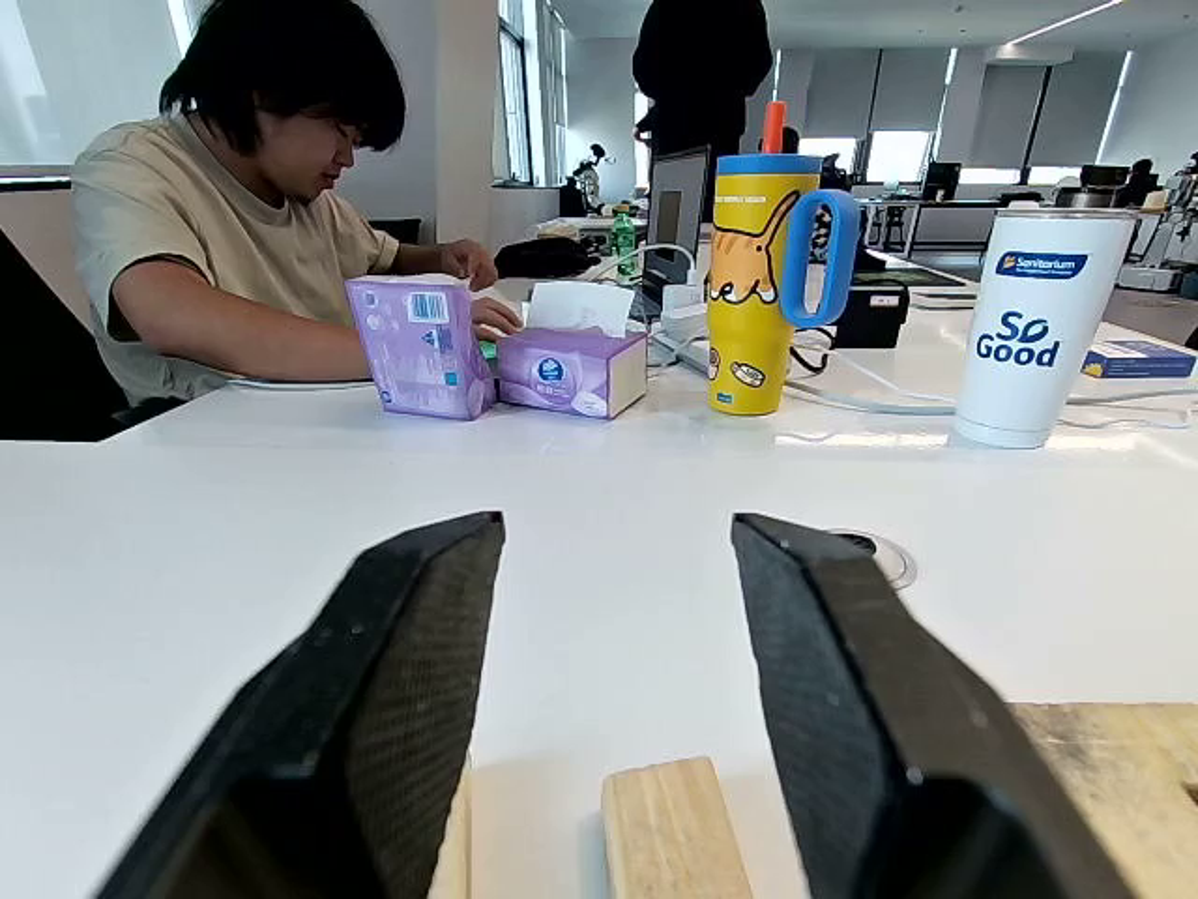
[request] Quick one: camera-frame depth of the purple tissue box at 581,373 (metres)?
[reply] 0.508
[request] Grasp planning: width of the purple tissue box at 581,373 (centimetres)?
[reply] 7.4
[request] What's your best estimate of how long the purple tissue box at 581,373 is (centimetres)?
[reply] 14.3
